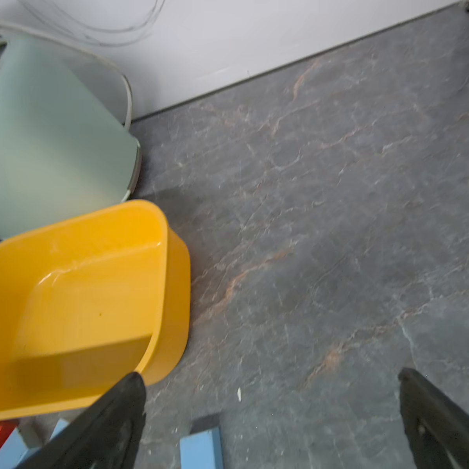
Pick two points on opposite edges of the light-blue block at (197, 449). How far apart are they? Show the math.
Actual span ≈ 3.3 cm
Edges: (180, 450), (221, 448)
Span in pixels = √((221 − 180)² + (450 − 448)²) = 41 px
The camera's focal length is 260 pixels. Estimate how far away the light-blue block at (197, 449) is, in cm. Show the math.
Distance = focal length × actual span ÷ span in pixels = 260 × 3.3 ÷ 41 = 20.9 cm
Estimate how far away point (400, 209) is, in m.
0.257
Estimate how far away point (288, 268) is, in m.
0.261
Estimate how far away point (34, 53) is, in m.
0.245
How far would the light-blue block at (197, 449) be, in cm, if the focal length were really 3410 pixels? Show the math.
Distance = focal length × actual span ÷ span in pixels = 3410 × 3.3 ÷ 41 = 274.5 cm
